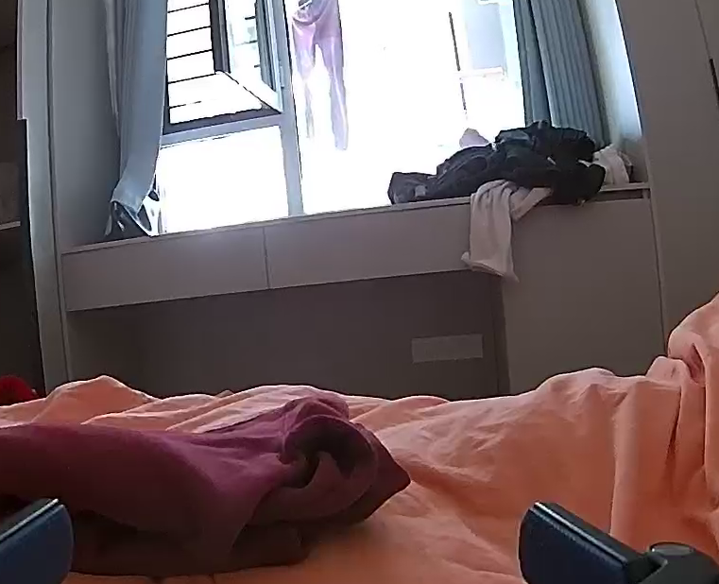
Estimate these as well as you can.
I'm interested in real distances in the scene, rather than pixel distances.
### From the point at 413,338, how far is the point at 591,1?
135 centimetres

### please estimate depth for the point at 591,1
218 centimetres

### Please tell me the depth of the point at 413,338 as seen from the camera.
249 centimetres

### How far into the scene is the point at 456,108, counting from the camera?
275 centimetres

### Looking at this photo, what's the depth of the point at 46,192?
203 centimetres

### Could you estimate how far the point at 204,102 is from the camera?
274 centimetres

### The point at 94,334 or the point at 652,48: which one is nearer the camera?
The point at 652,48

